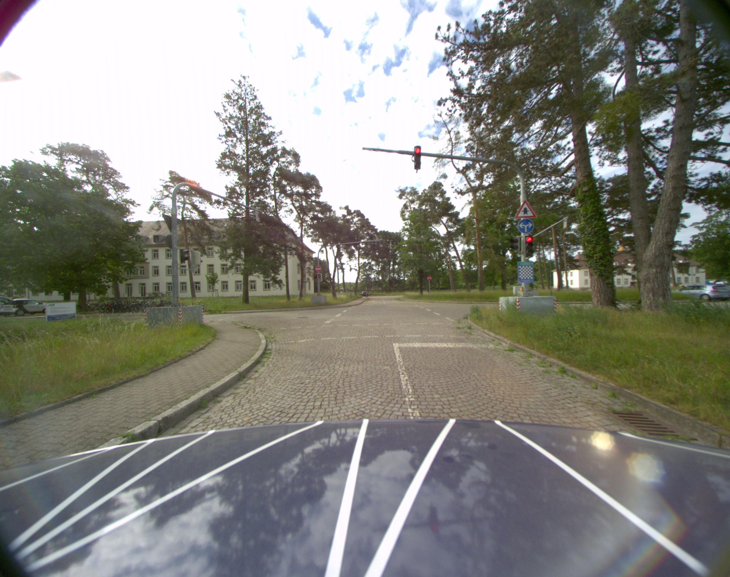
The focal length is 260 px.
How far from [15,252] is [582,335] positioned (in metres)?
33.6

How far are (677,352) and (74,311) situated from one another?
2509cm

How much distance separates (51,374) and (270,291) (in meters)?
49.5

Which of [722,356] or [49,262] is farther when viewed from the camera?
[49,262]

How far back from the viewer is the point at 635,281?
9.48 m

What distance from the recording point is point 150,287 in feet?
175

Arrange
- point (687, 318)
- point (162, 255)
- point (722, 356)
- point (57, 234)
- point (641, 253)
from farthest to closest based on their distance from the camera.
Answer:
point (162, 255) > point (57, 234) > point (641, 253) > point (687, 318) > point (722, 356)

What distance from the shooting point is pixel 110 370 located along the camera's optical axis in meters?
4.84

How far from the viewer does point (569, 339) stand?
19.6 ft

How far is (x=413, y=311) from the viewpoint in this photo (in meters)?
18.8

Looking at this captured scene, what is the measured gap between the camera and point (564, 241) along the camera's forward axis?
55876 mm

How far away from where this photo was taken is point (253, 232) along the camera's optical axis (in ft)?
86.5

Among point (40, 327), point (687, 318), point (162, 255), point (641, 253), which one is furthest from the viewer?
point (162, 255)

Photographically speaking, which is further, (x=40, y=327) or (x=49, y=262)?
(x=49, y=262)

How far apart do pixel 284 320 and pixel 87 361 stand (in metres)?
10.4

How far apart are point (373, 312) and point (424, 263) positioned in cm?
2114

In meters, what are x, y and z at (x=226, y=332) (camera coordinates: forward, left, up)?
(11.00, 6.00, -1.76)

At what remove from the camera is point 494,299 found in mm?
28205

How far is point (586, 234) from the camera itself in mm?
10500

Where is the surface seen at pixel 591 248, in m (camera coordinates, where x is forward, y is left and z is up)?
(10.36, -9.12, 1.72)

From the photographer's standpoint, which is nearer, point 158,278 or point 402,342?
point 402,342

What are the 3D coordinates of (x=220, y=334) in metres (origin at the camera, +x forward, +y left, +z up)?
(10.58, 6.04, -1.77)

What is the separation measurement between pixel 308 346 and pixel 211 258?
54501mm
